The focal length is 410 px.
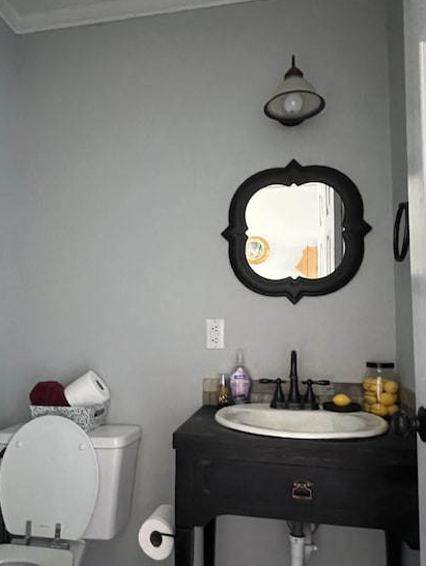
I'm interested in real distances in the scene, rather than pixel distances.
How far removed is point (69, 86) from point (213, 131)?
0.72 m

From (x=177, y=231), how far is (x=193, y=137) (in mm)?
403

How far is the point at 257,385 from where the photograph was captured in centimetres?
158

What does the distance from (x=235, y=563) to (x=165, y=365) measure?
2.69ft

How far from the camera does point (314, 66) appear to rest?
5.61ft

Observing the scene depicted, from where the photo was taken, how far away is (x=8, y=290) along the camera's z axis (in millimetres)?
1820

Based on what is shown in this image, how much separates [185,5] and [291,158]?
82cm

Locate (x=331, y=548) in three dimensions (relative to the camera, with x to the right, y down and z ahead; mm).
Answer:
(441, 999, 1476)

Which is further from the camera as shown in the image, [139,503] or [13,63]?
[13,63]

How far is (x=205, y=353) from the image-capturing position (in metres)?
1.65

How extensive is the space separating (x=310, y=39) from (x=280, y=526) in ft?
6.29

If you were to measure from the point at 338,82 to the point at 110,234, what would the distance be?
1.11m

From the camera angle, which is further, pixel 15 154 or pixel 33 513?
pixel 15 154

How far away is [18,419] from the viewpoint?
178 cm

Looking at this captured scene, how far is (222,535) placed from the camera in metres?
1.56

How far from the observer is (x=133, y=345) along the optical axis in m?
1.71

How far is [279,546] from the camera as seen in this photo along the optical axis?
1.51 meters

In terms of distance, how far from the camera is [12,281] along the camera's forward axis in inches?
72.5

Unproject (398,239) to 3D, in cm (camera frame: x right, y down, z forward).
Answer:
(63, -14, 141)

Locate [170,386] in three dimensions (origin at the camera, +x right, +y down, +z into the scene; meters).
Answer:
(-0.17, 0.43, 1.66)
